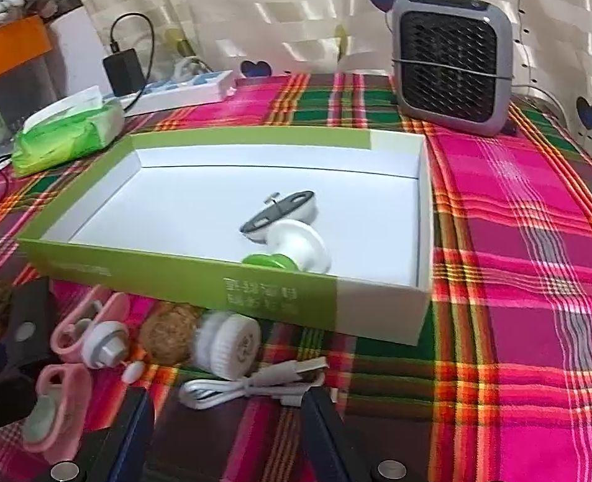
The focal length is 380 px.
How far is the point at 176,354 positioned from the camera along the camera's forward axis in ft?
0.493

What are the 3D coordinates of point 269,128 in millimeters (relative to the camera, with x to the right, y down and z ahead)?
(-17, -83, 274)

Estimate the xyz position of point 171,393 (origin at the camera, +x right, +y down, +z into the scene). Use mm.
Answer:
(-53, 66, 150)

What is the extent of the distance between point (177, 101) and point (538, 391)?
1.609 ft

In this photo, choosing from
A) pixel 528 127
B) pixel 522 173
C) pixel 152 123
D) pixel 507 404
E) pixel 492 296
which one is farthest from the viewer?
pixel 152 123

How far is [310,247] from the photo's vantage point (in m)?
0.179

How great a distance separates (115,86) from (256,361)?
1.609 ft

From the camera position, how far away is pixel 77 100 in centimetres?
37.6

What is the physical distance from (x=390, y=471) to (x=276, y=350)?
0.319ft

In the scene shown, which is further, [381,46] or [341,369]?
[381,46]

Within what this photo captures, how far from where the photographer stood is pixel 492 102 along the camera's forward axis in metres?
0.304

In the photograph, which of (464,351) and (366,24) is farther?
(366,24)

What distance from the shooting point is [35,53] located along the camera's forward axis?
0.477m

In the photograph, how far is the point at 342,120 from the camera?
1.225 ft

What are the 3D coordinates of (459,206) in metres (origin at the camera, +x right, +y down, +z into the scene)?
(0.112, -0.026, 0.244)

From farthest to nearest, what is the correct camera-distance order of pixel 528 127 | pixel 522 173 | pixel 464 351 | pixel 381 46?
pixel 381 46, pixel 528 127, pixel 522 173, pixel 464 351

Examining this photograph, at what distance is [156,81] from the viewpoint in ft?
1.717

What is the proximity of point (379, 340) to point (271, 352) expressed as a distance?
49 mm

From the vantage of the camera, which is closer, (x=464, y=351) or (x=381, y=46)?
(x=464, y=351)

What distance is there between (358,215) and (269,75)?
1.297 feet

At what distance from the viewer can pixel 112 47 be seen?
0.466 m

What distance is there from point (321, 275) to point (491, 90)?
0.275 meters

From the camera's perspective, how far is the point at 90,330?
157mm
